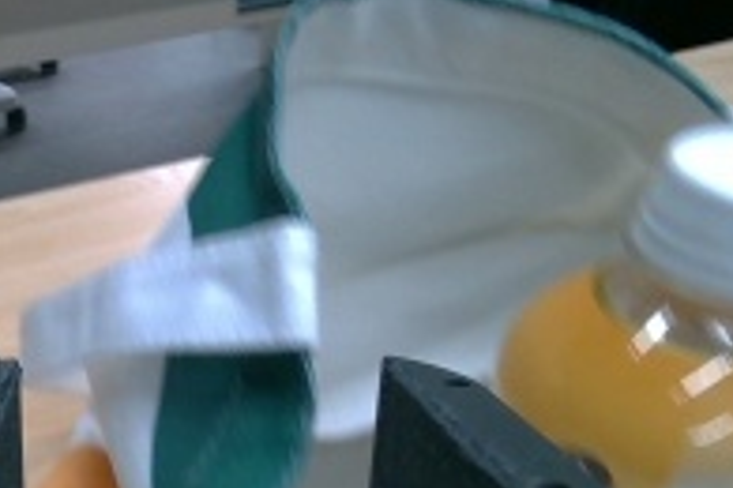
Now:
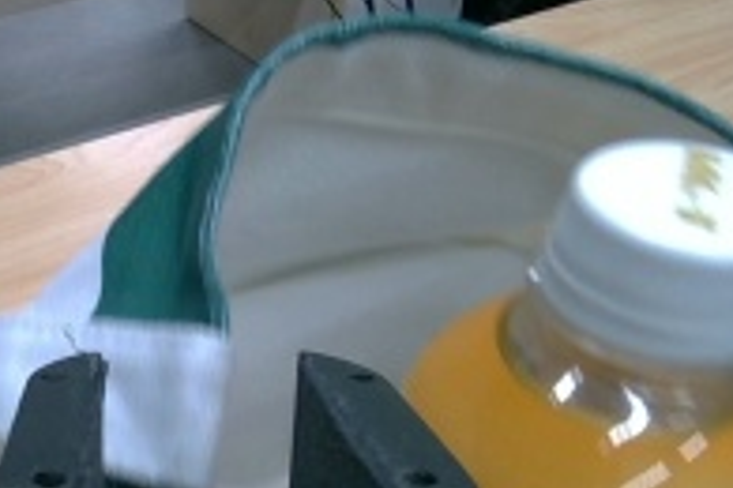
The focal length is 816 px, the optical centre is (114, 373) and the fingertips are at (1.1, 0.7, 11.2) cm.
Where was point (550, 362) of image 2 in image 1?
[643, 304]
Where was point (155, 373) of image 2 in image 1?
[258, 266]
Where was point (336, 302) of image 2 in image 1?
[418, 293]
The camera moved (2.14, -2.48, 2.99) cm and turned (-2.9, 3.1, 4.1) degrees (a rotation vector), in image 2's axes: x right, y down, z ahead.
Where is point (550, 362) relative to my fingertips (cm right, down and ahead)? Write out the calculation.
Same point in image 1: (643, 304)
Lens distortion: small
With the camera's turn undone = (643, 304) rotated by (2.9, -3.1, -4.1) degrees = (578, 230)
Parallax in y = 230 - 362 = -132 px
Pixels from centre = 230 - 373 = -143 px
Depth = (focal length * move down - pixels from centre * move ahead) / parallax = (816 * (-2.48) - (-143) * 2.99) / (-132) = (-2023.68 - (-427.57)) / (-132) = -1596.11 / (-132) = 12.1 cm
Right of the camera = (x - centre x) * depth / focal length = (550 - 114) * 12.1 / 816 = 6.5 cm
Down from the camera = (y - centre y) * depth / focal length = (362 - 373) * 12.1 / 816 = -0.2 cm
Offset = (right, down, depth) - fingertips = (6.5, -0.2, 12.1) - (1.1, 0.7, 11.2) = (5.4, -0.9, 0.9) cm
Is that point where the fingertips would close? no
